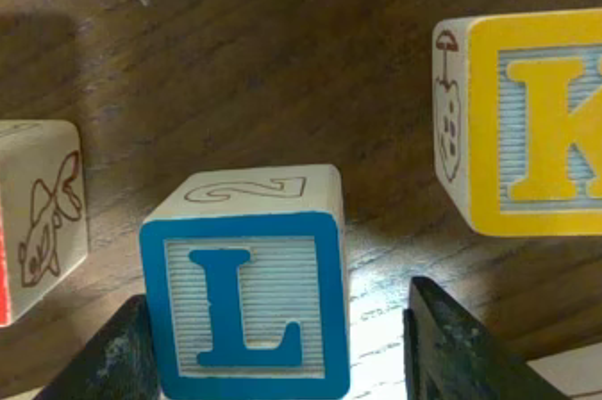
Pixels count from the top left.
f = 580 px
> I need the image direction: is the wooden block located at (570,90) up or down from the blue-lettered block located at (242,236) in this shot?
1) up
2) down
1) up
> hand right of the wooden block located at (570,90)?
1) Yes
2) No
2) No
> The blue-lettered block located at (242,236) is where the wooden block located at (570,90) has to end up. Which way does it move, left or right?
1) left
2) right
1) left
